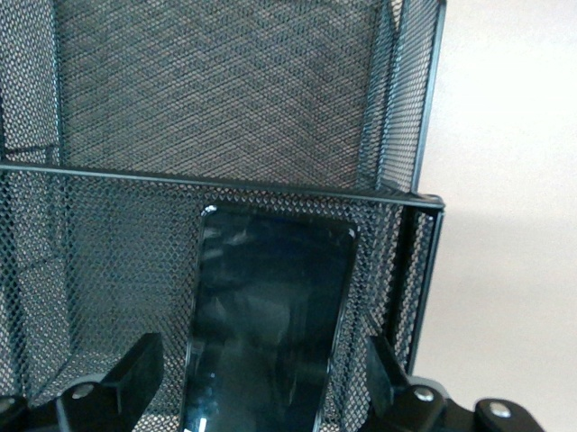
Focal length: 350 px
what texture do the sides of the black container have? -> fine wire mesh
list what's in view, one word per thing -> phone, basket, gripper, wall
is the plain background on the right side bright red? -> no, it's off-white
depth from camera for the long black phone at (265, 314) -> 16.7 cm
